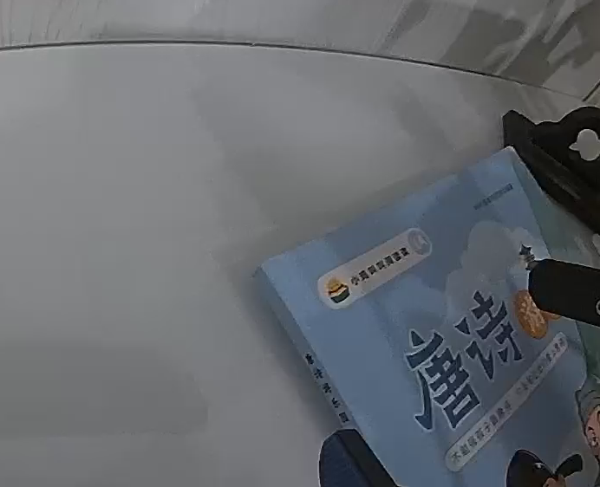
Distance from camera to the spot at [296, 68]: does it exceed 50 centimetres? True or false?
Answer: False.
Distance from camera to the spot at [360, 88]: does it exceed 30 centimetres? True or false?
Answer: False.
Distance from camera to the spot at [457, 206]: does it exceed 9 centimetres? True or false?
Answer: True.
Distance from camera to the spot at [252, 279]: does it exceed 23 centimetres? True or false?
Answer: False.
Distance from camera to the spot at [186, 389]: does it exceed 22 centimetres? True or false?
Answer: False.
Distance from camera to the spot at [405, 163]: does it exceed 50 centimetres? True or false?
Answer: False.
